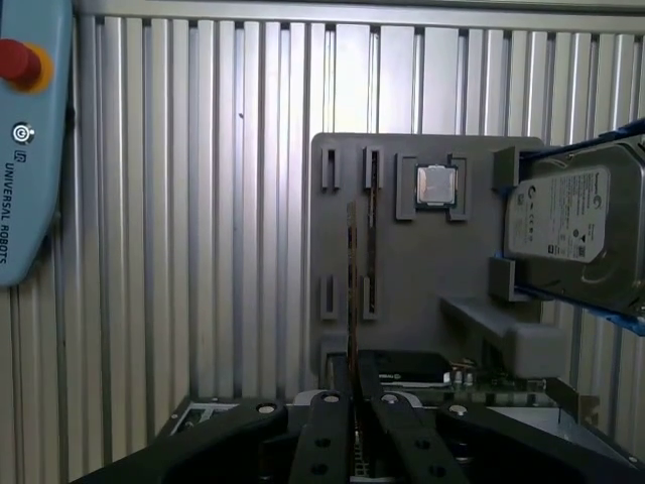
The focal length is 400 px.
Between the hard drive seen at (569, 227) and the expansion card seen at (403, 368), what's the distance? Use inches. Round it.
6 in

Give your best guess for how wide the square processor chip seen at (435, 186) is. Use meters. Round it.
0.03 m

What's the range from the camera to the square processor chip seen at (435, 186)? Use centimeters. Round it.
34 cm

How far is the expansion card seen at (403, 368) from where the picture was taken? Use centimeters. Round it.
29 cm

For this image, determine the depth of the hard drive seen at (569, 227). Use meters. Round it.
0.26 m

